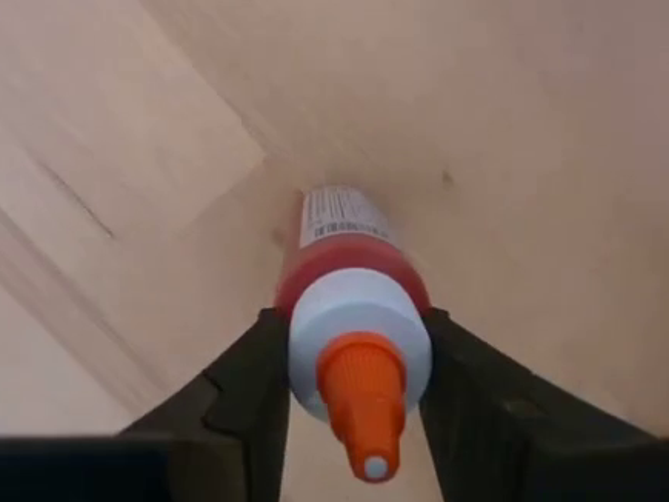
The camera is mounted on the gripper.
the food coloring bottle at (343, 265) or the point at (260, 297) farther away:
the point at (260, 297)
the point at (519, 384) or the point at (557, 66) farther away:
the point at (557, 66)
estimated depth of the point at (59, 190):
18.6 cm
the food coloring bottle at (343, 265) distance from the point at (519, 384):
4.2 cm
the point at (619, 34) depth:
17.1 cm
